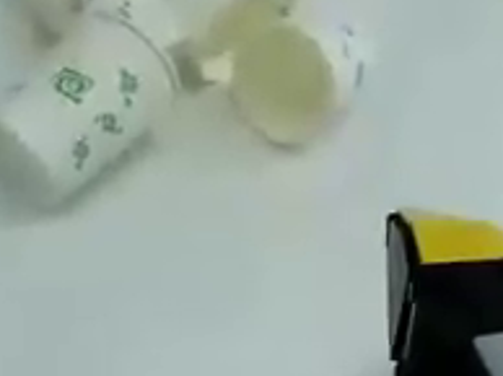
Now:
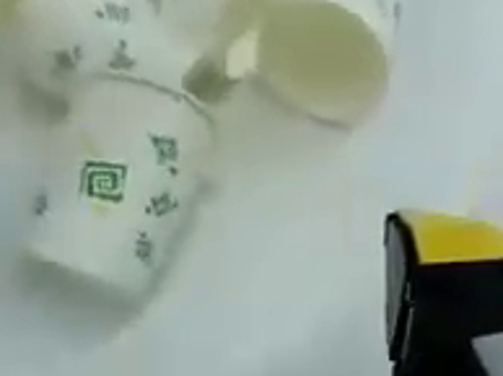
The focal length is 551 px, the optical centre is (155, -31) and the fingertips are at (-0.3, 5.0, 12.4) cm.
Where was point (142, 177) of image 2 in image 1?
[103, 94]
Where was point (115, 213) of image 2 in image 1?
[70, 111]
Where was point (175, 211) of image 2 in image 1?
[117, 136]
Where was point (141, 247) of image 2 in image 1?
[79, 148]
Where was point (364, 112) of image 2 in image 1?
[306, 146]
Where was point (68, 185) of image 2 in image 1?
[42, 82]
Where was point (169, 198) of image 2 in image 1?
[117, 121]
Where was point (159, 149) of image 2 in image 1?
[124, 80]
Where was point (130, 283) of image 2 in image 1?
[60, 179]
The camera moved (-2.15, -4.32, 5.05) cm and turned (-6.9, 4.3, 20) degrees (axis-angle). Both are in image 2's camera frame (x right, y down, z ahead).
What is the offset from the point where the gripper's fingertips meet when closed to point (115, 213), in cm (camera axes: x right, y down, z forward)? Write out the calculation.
In image 1: (70, 111)
Lens distortion: too large to triangulate
Depth by eye ≈ 18.9 cm
Right of the camera ≈ -1.5 cm
Down from the camera ≈ 9.0 cm
From the fingertips = (right, down, depth) − fingertips = (-1.5, 9.0, 18.9) − (-0.3, 5.0, 12.4) = (-1.2, 4.0, 6.5) cm
If I closed now, would that point be between the fingertips? no
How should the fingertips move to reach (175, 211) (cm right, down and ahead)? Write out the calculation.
In image 1: (117, 136)
Lens distortion: too large to triangulate
Depth by eye ≈ 20.3 cm
Right of the camera ≈ 0.8 cm
Down from the camera ≈ 9.6 cm
From the fingertips = (right, down, depth) − fingertips = (0.8, 9.6, 20.3) − (-0.3, 5.0, 12.4) = (1.1, 4.6, 7.9) cm
If I closed now, would that point be between the fingertips? no
